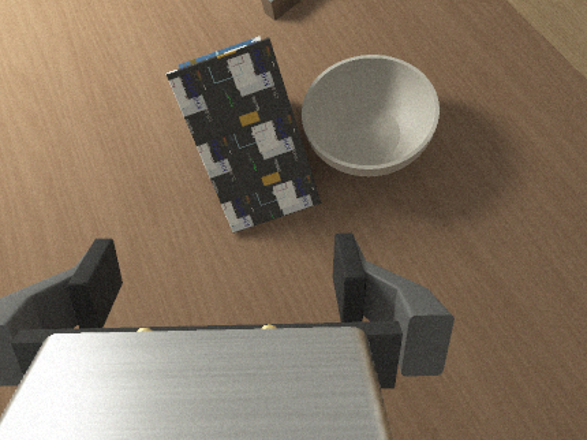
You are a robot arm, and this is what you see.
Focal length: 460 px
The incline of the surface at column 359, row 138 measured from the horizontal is 0 degrees.
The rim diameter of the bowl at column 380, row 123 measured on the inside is 4.0 inches.
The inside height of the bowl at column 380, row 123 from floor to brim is 1.5 inches.
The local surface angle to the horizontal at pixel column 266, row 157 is 51 degrees.
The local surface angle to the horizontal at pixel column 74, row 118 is 0 degrees.
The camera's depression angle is 68 degrees.
